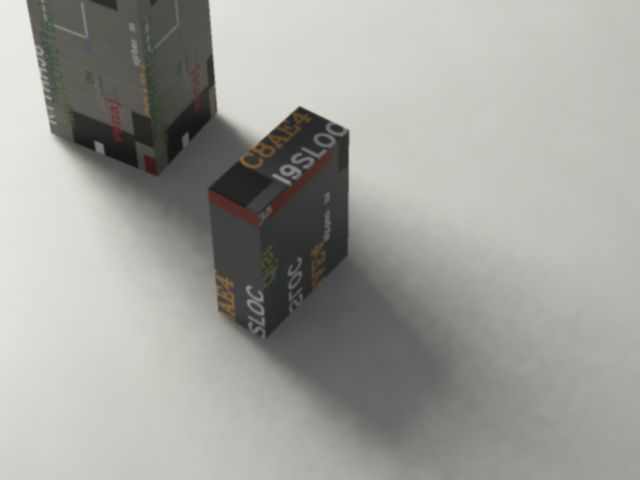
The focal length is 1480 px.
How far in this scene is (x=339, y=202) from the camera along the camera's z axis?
0.733 metres

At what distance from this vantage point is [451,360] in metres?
0.722

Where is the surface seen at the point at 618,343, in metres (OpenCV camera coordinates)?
(0.147, 0.051, 0.729)

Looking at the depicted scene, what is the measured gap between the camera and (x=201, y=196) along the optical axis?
80.2 centimetres

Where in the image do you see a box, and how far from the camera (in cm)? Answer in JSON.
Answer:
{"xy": [280, 220], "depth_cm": 68.8}

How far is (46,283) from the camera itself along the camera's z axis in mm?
759

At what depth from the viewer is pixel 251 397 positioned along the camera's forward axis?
708mm

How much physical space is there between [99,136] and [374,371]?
8.41 inches

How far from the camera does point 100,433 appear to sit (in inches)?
27.31

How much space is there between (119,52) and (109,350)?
6.02 inches

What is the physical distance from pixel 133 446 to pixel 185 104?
0.686 feet

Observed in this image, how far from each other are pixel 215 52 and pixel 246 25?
0.031m

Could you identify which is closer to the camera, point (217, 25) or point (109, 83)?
point (109, 83)

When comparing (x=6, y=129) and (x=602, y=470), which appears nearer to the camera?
(x=602, y=470)

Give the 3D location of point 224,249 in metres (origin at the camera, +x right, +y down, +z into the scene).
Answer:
(-0.045, 0.005, 0.703)

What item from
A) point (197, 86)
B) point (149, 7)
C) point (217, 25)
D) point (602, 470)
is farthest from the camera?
point (217, 25)

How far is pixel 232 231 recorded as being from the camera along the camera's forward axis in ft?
2.262

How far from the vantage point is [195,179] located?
811 millimetres
